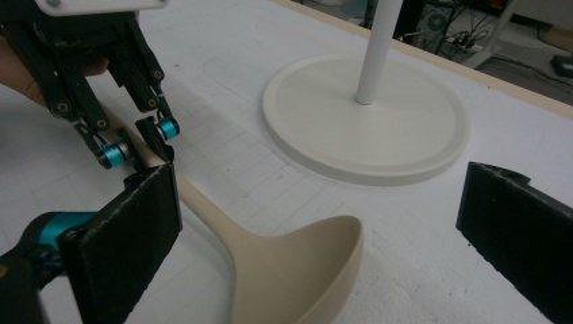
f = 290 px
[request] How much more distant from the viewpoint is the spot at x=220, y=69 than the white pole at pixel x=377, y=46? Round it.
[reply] 10 centimeters, approximately.
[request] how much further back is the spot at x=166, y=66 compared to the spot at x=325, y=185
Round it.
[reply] The spot at x=166, y=66 is 12 centimeters farther back.
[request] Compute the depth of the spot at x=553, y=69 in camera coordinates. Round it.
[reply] Approximately 166 centimeters.
